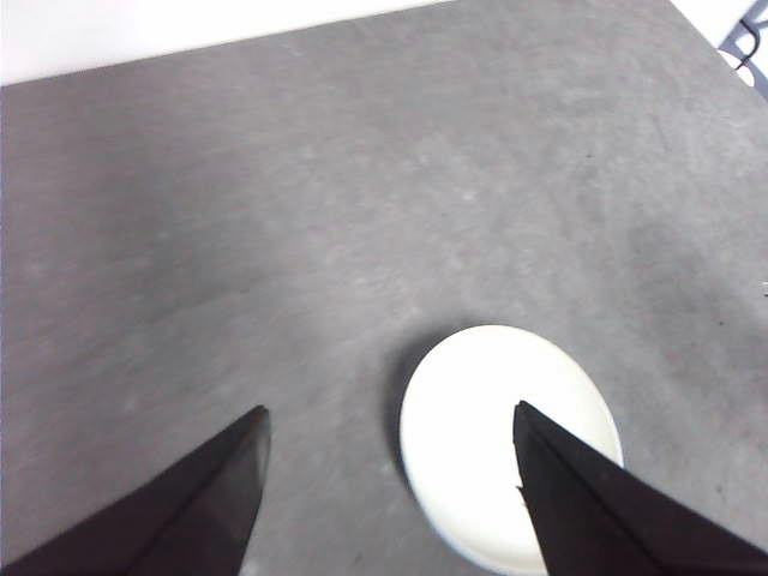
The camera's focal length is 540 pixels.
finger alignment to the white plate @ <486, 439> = right 8.0 cm, then down 21.8 cm
